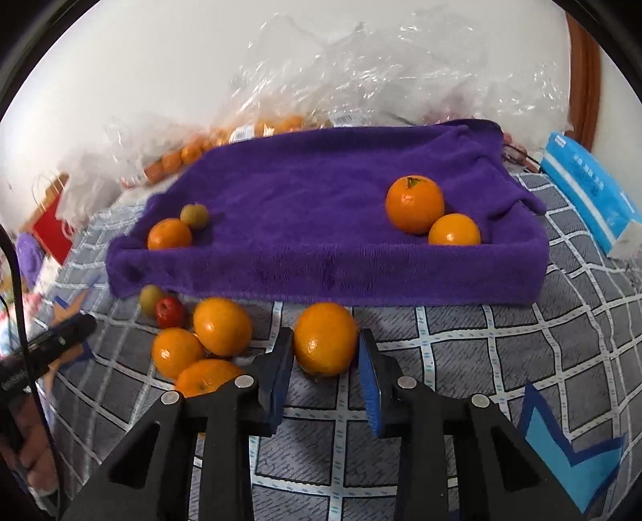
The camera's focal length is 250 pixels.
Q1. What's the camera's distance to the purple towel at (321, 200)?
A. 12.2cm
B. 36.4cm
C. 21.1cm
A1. C. 21.1cm

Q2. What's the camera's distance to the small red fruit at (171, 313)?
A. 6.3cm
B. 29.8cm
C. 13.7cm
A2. C. 13.7cm

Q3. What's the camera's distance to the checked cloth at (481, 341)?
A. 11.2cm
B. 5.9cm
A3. A. 11.2cm

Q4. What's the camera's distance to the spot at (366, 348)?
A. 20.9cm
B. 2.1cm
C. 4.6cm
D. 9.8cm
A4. D. 9.8cm

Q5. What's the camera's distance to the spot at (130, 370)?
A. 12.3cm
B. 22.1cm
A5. A. 12.3cm

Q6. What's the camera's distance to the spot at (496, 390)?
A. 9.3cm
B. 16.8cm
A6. A. 9.3cm

